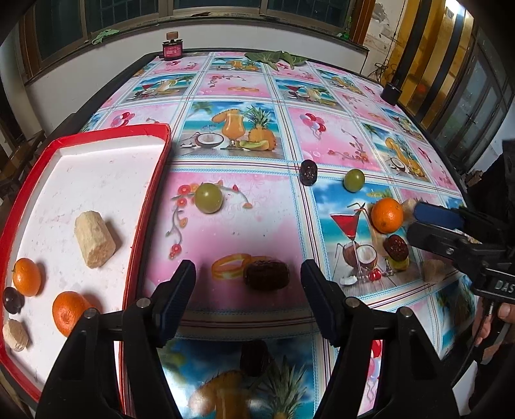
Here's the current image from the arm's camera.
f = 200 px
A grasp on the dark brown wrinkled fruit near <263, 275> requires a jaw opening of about 2.1cm.
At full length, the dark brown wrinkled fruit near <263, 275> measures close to 3.1cm.
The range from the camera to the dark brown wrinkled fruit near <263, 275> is 12.6cm.
